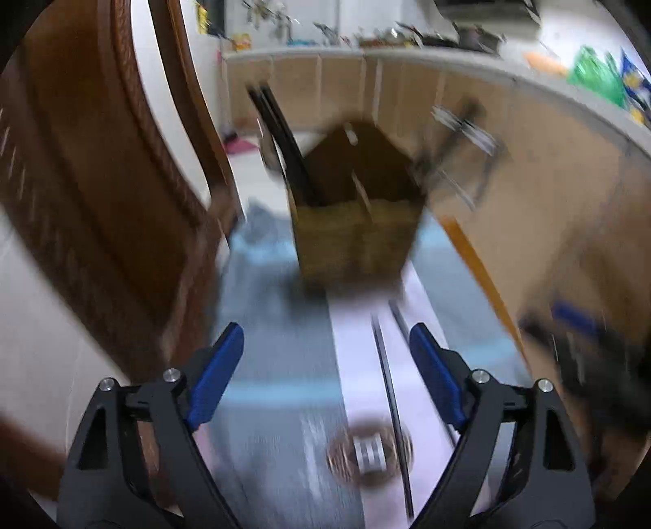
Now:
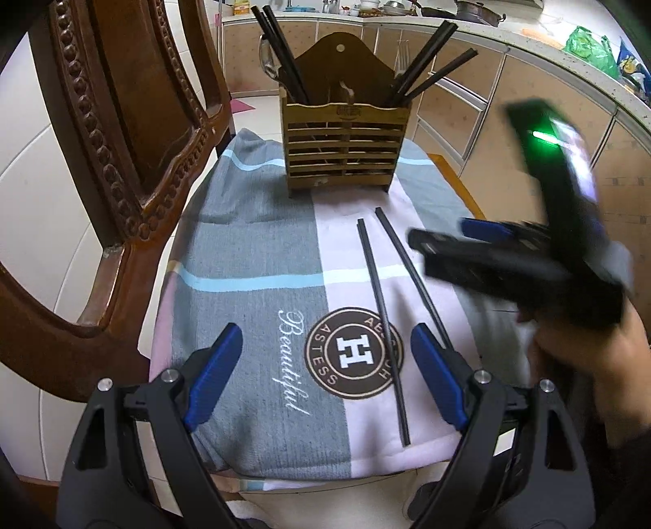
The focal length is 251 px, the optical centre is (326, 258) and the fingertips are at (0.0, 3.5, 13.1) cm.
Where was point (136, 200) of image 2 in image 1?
[153, 343]
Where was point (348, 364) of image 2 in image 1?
[363, 458]
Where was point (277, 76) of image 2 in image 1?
[284, 174]
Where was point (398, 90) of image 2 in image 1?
[413, 178]
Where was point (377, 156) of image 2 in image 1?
[392, 253]
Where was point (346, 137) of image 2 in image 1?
[360, 240]
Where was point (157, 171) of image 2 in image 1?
[166, 297]
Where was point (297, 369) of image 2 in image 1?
[320, 475]
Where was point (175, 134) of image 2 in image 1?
[179, 248]
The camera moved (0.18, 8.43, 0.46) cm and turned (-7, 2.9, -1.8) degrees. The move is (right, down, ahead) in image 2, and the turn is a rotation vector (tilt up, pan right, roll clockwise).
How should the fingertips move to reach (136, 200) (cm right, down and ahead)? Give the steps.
In image 1: (153, 343)
Lens distortion: too large to triangulate
Estimated depth ~ 13.9 cm
Right of the camera ~ -13.7 cm
Down from the camera ~ -4.2 cm
Offset = (right, down, depth) - fingertips = (-13.7, -4.2, 13.9) - (0.0, 3.5, 13.1) = (-13.7, -7.7, 0.8) cm
Between the fingers? no
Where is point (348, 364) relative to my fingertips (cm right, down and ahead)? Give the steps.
In image 1: (363, 458)
Lens distortion: too large to triangulate
Estimated depth ~ 18.9 cm
Right of the camera ~ 1.8 cm
Down from the camera ~ 8.6 cm
Offset = (right, down, depth) - fingertips = (1.8, 8.6, 18.9) - (0.0, 3.5, 13.1) = (1.8, 5.1, 5.8) cm
Between the fingers? no
